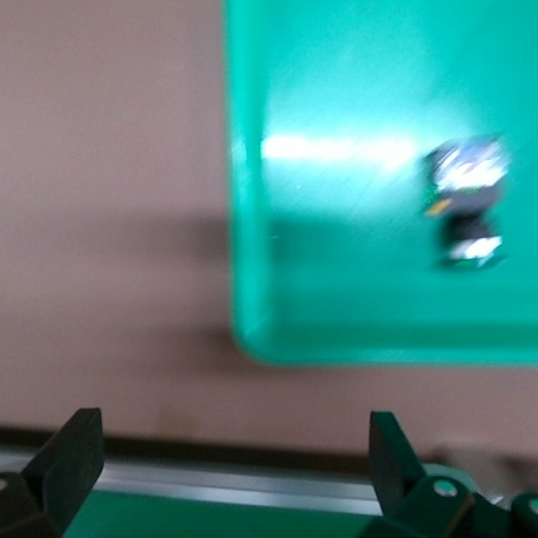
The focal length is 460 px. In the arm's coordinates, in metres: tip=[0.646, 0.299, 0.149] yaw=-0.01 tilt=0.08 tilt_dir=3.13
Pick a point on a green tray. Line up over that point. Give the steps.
Green tray: pixel (338, 314)
Where the gripper would land: (269, 323)
Offset right in the picture ≈ 0.047 m
Offset up in the picture ≈ 0.002 m
Picture right, in the arm's axes = (cos(yaw), sin(yaw)) = (cos(-0.01), sin(-0.01)) = (1.000, -0.010)
Picture up, in the arm's axes = (-sin(yaw), cos(yaw)) = (0.010, 1.000)
Move = offset right × picture right + offset up × picture up = 0.047 × (1.000, -0.010) + 0.002 × (0.010, 1.000) = (0.047, 0.002) m
Target = tip + move = (0.646, 0.299) + (0.047, 0.002) = (0.693, 0.301) m
Length of the move = √(0.047² + 0.002²) = 0.047 m
Lined up before moving (within 0.02 m)? 0.047 ≥ 0.02, so no
